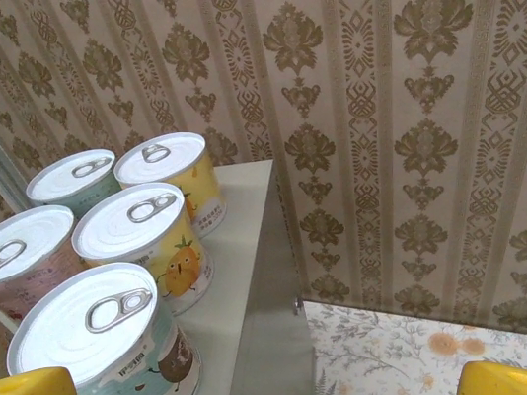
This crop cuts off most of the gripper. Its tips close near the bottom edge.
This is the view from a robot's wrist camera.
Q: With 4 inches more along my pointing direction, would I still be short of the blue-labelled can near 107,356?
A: No.
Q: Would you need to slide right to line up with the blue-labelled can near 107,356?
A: No.
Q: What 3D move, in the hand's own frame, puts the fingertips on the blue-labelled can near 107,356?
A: Left by 2.7 inches; down by 1.8 inches; forward by 2.3 inches.
